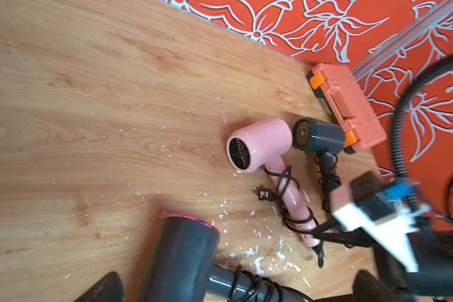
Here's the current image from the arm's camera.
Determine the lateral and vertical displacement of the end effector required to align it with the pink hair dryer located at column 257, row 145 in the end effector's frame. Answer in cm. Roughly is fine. 4 to the right / 7 down
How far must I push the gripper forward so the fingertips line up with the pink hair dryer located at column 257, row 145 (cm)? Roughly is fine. 28
